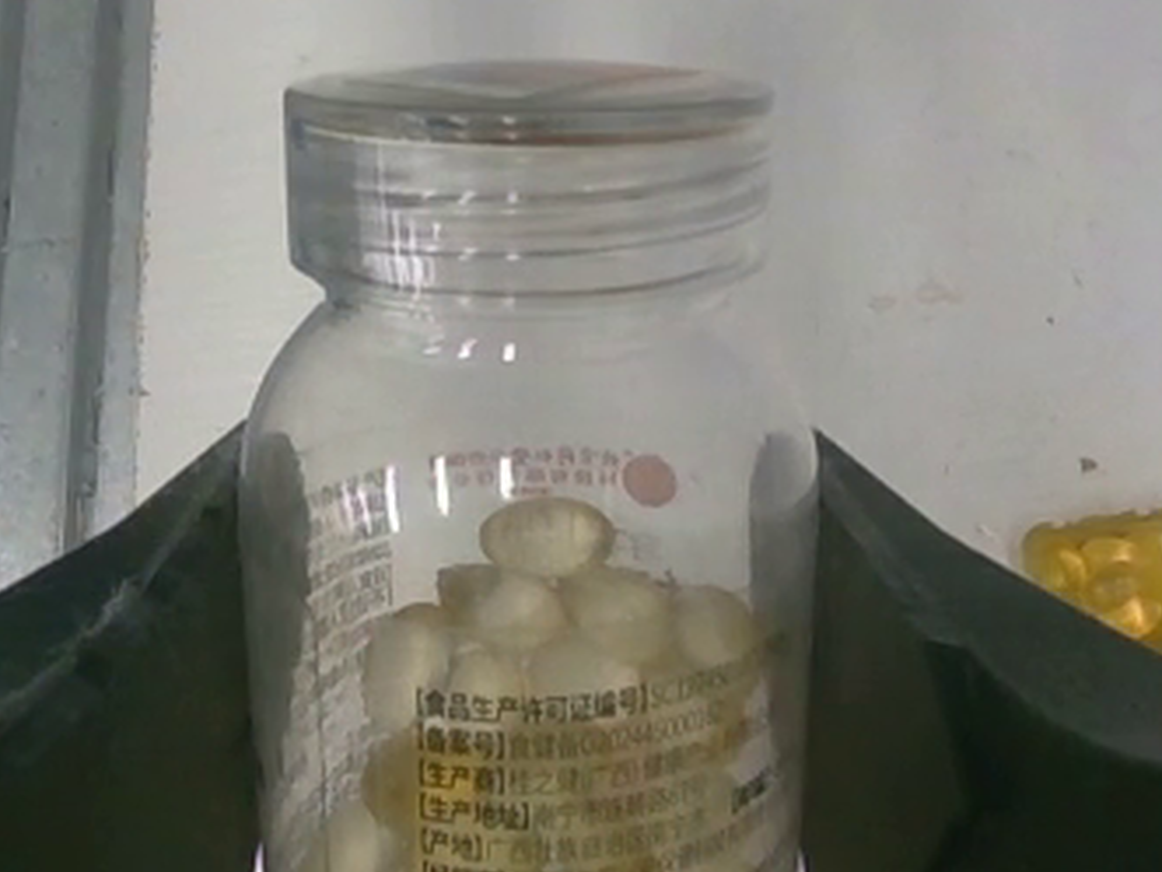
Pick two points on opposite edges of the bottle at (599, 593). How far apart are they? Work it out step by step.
Actual size ≈ 4.7 cm
Edge pixels: (246, 593), (810, 593)
Apparent size = 810 − 246 = 564 px
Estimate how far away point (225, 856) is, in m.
0.12
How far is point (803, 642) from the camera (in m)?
0.12
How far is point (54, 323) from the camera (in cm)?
35.9
